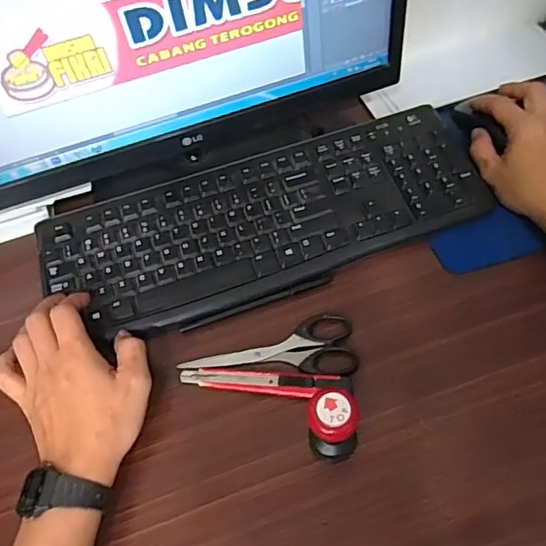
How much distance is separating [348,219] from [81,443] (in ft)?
0.999

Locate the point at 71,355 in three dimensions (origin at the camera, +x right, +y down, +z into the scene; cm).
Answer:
(-15.6, 6.4, 39.3)

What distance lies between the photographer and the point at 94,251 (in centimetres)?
49.4

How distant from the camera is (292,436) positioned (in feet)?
1.324

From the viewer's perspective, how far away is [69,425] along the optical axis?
37.9 centimetres

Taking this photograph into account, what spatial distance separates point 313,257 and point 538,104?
0.268m

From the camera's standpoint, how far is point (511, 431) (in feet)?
1.340

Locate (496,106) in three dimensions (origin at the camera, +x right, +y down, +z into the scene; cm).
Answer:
(22.3, -16.6, 50.6)

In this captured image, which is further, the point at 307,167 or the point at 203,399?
the point at 307,167

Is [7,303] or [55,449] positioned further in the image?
[7,303]

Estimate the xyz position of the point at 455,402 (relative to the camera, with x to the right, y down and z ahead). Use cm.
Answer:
(15.2, 10.8, 42.1)

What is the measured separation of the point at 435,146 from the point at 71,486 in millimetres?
449

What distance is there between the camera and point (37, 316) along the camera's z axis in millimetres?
415

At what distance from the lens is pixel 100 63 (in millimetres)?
403

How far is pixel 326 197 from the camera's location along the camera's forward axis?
0.506m

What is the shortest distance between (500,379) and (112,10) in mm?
428

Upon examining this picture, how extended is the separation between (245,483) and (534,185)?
1.186ft

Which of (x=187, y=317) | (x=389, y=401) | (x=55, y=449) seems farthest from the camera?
(x=187, y=317)

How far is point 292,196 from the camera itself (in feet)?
1.672

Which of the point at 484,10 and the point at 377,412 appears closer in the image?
the point at 377,412

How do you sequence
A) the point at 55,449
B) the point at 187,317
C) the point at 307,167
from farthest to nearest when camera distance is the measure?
the point at 307,167, the point at 187,317, the point at 55,449

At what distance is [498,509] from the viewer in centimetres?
37.7

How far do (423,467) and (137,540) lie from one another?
222mm
